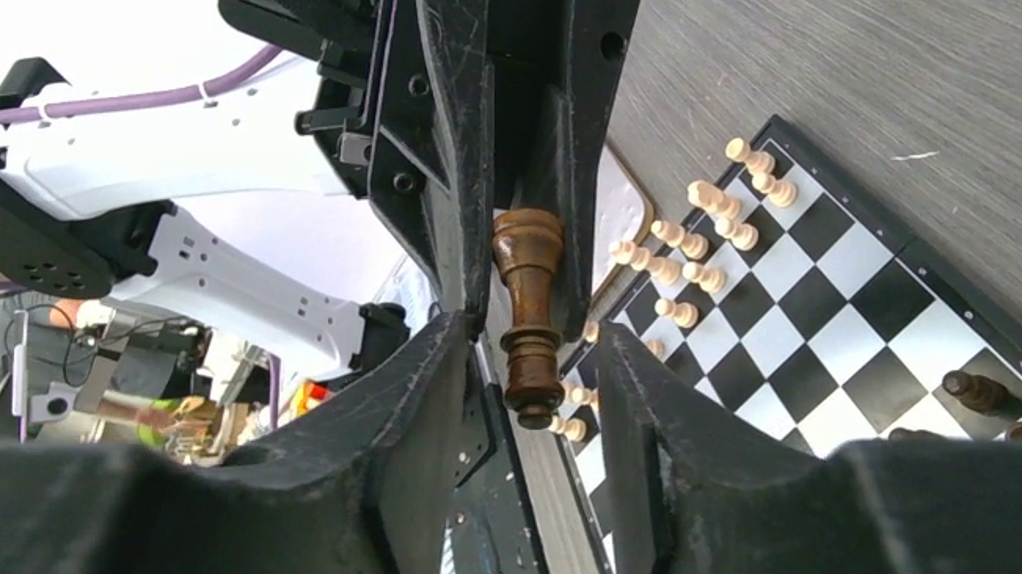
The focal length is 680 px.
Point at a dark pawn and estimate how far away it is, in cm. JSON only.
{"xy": [975, 389], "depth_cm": 28.1}
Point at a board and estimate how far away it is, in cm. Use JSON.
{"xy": [835, 328], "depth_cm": 35.7}
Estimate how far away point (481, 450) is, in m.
0.62
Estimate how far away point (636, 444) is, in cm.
8.9
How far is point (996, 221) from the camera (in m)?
0.33
